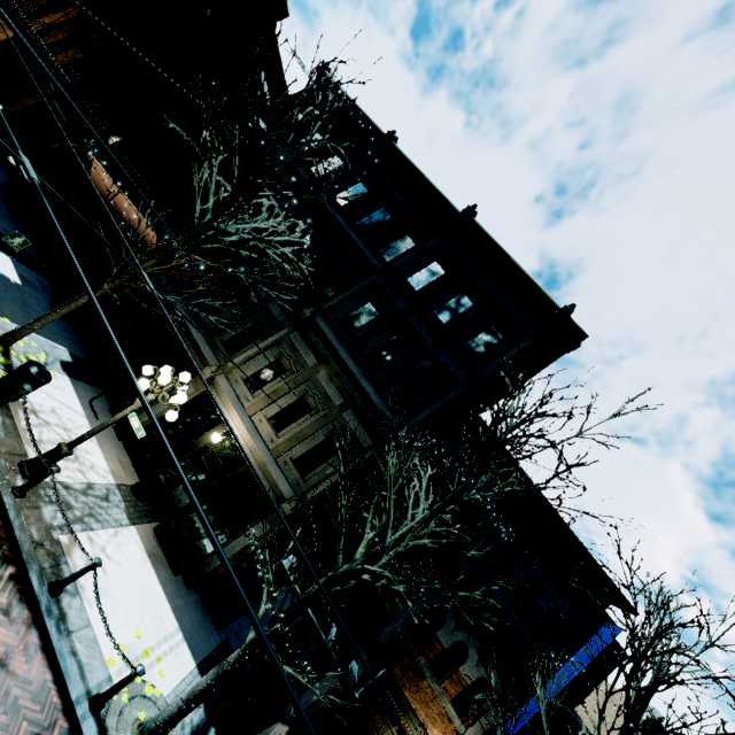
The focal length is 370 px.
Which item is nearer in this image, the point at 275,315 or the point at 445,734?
the point at 445,734

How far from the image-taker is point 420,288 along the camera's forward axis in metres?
13.3

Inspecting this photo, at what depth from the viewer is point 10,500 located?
22.5 ft

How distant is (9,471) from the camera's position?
23.7 ft

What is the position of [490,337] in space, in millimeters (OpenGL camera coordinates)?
(4275, 1054, -12727)

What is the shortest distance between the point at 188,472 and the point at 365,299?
26.6ft

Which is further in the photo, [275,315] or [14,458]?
[275,315]

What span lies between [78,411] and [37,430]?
200cm

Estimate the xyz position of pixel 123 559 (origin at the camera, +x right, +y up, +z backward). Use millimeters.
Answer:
(-5717, -4506, -8609)

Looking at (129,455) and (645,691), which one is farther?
(129,455)

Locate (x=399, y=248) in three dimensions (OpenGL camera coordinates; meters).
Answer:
(1.23, 4.62, -14.30)

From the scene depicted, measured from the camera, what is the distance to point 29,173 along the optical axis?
2.23 meters

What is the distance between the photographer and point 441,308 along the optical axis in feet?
43.0

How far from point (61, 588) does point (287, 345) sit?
8.08m

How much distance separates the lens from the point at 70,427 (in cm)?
973

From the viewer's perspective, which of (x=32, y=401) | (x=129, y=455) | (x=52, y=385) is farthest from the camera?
(x=129, y=455)

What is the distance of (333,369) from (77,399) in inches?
298

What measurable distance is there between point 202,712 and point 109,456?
6764mm

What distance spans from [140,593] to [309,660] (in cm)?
490

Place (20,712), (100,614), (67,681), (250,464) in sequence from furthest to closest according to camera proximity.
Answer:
1. (100,614)
2. (67,681)
3. (20,712)
4. (250,464)

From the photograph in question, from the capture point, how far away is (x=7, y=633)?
565cm

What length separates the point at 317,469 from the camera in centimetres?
1132

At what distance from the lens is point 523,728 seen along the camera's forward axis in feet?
31.0
